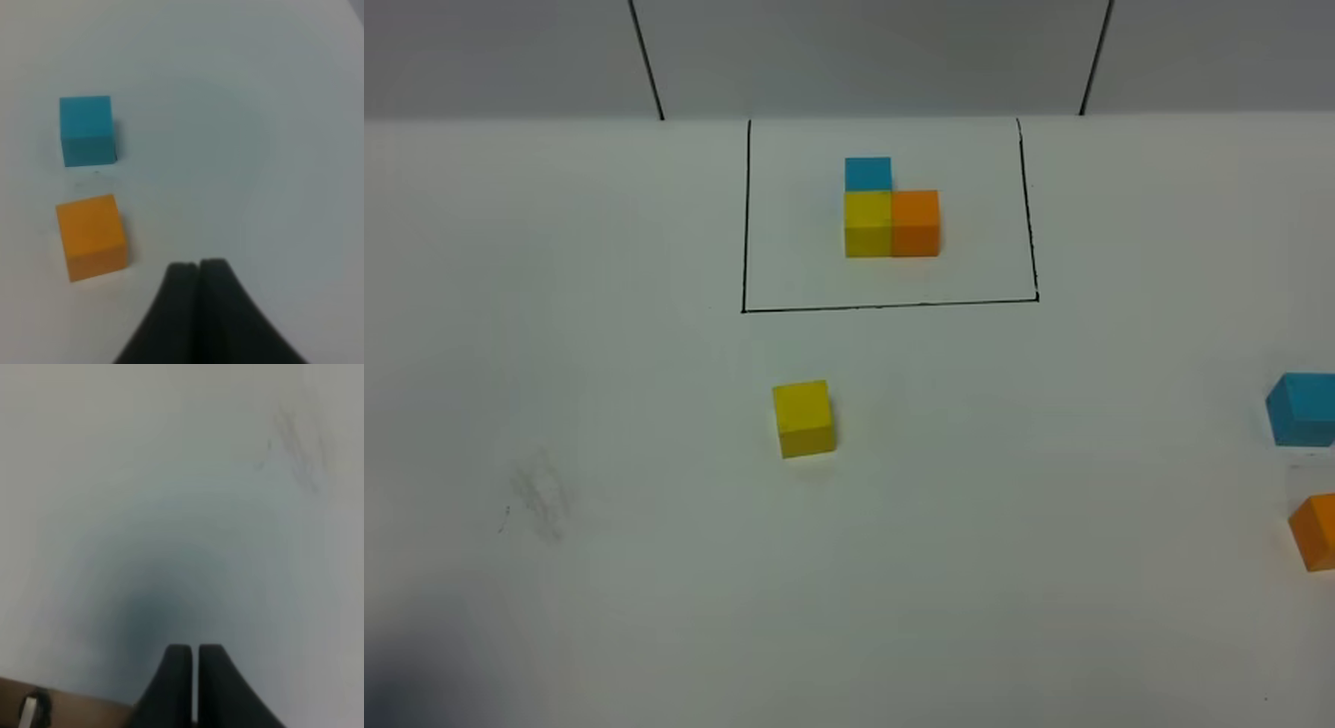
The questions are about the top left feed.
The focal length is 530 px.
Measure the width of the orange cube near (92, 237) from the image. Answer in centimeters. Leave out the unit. 4.1
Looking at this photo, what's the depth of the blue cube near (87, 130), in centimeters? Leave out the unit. 41.2
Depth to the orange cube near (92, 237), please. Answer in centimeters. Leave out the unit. 35.4
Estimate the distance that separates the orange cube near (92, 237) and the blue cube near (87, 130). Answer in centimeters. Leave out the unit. 9.4
